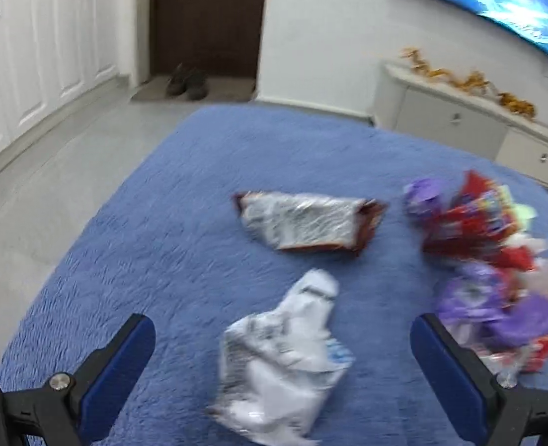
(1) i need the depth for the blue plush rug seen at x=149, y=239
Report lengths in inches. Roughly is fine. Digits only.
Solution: 9
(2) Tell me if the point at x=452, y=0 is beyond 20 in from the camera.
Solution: Yes
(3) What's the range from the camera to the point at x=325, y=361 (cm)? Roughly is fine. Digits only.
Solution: 14
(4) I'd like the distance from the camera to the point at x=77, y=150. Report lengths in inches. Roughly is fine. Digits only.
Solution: 48
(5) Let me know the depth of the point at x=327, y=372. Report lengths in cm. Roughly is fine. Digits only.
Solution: 13
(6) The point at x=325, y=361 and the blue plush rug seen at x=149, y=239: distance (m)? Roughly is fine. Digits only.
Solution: 0.16
